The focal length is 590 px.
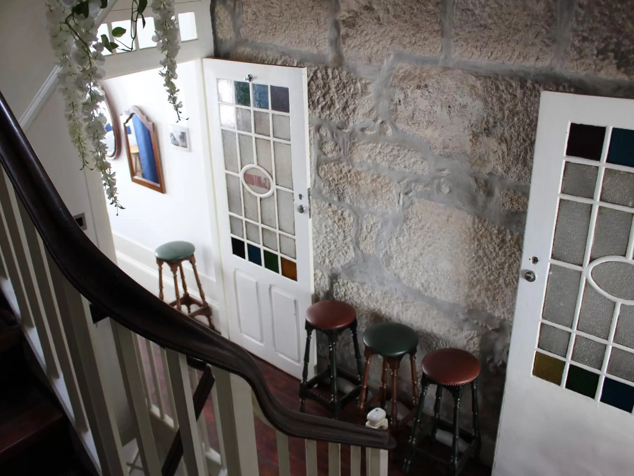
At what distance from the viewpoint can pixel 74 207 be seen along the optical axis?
9.41 ft

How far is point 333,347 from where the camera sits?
344 cm

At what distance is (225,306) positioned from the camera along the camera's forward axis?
4.47m

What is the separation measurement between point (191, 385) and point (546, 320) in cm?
191

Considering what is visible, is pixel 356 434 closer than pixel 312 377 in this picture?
Yes

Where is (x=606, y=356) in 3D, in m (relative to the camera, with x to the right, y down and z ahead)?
(1.30, 0.53, 2.69)

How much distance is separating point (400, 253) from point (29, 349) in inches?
87.2

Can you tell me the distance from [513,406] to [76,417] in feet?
7.52

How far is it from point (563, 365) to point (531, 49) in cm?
146

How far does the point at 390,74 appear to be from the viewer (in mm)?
3048

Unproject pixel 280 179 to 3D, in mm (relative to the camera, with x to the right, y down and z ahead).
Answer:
(-227, -361, 3657)

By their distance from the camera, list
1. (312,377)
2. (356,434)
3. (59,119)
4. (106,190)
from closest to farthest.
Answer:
(356,434)
(106,190)
(59,119)
(312,377)

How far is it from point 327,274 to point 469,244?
102cm

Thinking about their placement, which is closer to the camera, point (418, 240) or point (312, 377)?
point (418, 240)

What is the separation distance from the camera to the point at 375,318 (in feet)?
12.0

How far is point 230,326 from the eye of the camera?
4485 mm

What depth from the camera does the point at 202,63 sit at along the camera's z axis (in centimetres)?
372

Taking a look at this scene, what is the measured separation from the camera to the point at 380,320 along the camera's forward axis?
11.9ft

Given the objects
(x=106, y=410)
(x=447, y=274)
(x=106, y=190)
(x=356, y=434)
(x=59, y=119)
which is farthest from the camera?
(x=447, y=274)

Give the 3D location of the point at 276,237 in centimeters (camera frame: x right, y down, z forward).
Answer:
(-27, 0, 384)

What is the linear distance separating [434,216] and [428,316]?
611mm

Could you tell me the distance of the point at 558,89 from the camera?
99.5 inches

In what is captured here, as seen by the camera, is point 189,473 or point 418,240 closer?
point 189,473
